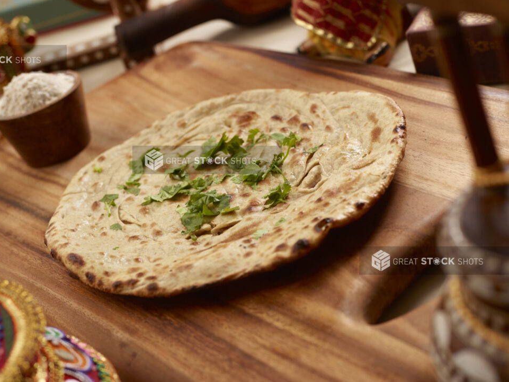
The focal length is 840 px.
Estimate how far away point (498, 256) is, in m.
0.306
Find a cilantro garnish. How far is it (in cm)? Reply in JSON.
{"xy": [203, 209], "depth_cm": 45.2}
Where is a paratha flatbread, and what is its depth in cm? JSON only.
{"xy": [247, 228], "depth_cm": 43.3}
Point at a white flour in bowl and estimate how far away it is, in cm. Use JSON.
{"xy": [32, 92], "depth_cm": 55.2}
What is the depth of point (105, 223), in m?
0.472
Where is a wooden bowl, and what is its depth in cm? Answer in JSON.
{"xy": [48, 129], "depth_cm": 55.7}
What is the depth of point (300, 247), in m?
0.397
